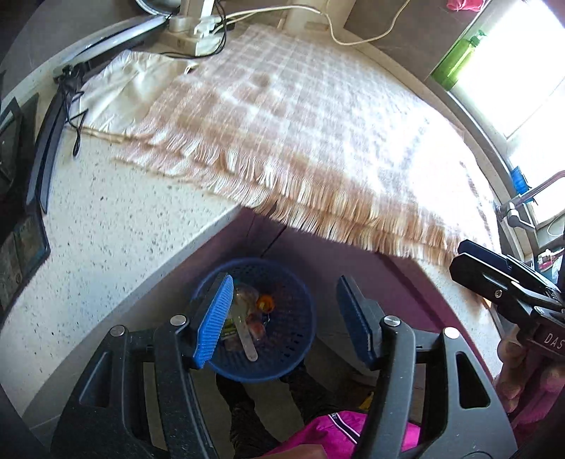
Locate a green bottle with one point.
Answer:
(459, 59)

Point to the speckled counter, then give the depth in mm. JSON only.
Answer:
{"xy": [105, 240], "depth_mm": 133}

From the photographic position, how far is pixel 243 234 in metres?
0.41

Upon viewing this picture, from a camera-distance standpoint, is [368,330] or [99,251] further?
[99,251]

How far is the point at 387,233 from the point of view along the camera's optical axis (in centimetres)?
21.9

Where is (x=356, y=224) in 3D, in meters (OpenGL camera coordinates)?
(0.077, -0.001, -0.221)

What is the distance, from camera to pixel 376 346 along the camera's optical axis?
63 millimetres

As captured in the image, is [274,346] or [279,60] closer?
[279,60]

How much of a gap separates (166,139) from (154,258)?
0.377 ft

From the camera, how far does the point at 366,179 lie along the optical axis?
0.737ft

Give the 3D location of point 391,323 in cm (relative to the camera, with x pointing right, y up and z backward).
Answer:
(4.1, -3.8, -7.0)

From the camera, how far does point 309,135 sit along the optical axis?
230 mm

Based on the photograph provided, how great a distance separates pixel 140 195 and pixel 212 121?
102 mm

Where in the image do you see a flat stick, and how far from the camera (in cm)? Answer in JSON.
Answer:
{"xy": [245, 337], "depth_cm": 45.6}

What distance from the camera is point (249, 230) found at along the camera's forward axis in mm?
434

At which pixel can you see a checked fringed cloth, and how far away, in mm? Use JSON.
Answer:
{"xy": [300, 117], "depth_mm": 239}

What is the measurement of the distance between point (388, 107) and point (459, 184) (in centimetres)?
19.7

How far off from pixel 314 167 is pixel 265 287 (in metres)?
0.43

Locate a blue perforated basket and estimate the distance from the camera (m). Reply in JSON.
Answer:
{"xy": [282, 357], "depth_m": 0.408}

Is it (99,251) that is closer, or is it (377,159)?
(99,251)

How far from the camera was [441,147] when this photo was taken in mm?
336

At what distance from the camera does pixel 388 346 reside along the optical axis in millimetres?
62

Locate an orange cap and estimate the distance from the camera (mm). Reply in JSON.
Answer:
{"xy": [265, 302], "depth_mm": 582}
